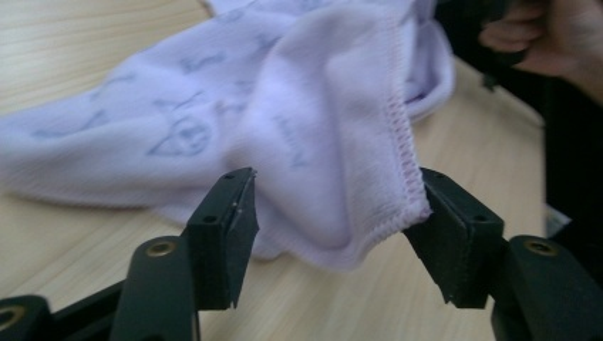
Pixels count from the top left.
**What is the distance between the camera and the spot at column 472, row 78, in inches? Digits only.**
16

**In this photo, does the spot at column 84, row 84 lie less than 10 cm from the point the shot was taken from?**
no

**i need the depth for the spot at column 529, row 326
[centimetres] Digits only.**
5

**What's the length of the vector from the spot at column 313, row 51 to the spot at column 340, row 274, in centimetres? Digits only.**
12

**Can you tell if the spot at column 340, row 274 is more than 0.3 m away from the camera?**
no

